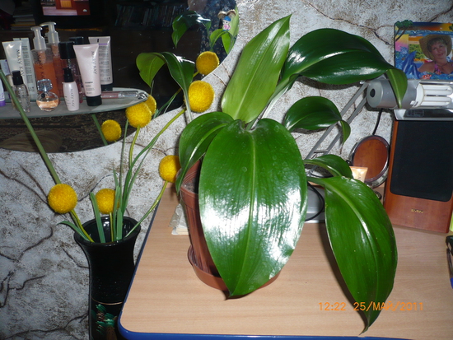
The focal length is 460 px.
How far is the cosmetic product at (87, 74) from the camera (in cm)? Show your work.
Opposite edges: (85, 44), (90, 106)
True span ~ 15.2 cm
Apparent span = sqrt((90 - 85)**2 + (106 - 44)**2) = 62 px
Distance = focal length * true span / apparent span = 460 * 15.2 / 62 = 112.8 cm
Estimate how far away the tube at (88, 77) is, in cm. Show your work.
Opposite edges: (85, 44), (90, 106)
True span ~ 15.3 cm
Apparent span = sqrt((90 - 85)**2 + (106 - 44)**2) = 62 px
Distance = focal length * true span / apparent span = 460 * 15.3 / 62 = 113.5 cm
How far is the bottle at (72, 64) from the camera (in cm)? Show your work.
Opposite edges: (66, 41), (80, 103)
True span ~ 15.8 cm
Apparent span = sqrt((80 - 66)**2 + (103 - 41)**2) = 64 px
Distance = focal length * true span / apparent span = 460 * 15.8 / 64 = 113.6 cm
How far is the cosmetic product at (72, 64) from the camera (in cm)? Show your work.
Opposite edges: (66, 41), (80, 103)
True span ~ 15.8 cm
Apparent span = sqrt((80 - 66)**2 + (103 - 41)**2) = 64 px
Distance = focal length * true span / apparent span = 460 * 15.8 / 64 = 113.6 cm
